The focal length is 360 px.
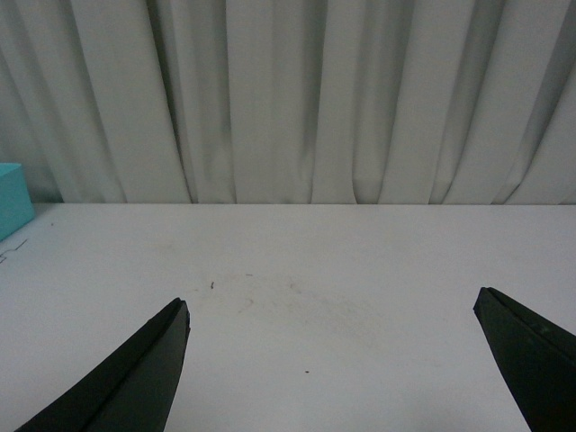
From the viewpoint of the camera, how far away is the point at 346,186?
640mm

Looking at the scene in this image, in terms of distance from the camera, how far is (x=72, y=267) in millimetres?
527

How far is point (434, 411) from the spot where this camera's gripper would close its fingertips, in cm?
31.3

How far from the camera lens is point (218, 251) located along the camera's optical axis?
0.563m

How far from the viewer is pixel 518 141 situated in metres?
0.584

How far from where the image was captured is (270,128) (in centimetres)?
58.1

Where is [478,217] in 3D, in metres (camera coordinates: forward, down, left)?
(0.653, -0.006, -0.348)

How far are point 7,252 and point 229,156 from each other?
1.261 ft

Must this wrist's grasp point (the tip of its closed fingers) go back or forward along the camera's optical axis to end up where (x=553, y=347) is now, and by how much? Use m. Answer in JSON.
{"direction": "back", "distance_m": 0.029}

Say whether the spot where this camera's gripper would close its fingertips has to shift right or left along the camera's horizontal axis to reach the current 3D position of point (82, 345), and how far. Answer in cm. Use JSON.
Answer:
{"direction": "left", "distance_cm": 24.4}

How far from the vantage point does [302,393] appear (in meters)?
0.354

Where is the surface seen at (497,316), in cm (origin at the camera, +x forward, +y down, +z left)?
(8.9, 2.4, -5.2)

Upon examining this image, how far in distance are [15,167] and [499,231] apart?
2.686 ft

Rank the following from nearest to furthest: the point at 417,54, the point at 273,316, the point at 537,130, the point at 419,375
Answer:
1. the point at 419,375
2. the point at 273,316
3. the point at 417,54
4. the point at 537,130

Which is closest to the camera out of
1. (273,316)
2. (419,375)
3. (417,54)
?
(419,375)

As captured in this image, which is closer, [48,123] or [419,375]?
[419,375]

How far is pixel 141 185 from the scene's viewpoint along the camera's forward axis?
64.7 cm

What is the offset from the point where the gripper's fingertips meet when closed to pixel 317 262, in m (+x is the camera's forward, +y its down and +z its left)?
(0.437, 0.040, -0.035)

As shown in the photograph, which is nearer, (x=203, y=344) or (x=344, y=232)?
(x=203, y=344)

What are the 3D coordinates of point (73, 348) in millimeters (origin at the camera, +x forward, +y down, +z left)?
(403, 146, 244)

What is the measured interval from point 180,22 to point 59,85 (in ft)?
0.722

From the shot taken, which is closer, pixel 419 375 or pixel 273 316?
pixel 419 375

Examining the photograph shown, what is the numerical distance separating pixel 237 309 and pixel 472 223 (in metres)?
0.446

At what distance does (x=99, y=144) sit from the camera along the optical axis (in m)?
0.613

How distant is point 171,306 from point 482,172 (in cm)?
64.8

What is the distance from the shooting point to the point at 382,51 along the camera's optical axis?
20.96 inches

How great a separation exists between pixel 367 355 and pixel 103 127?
0.528m
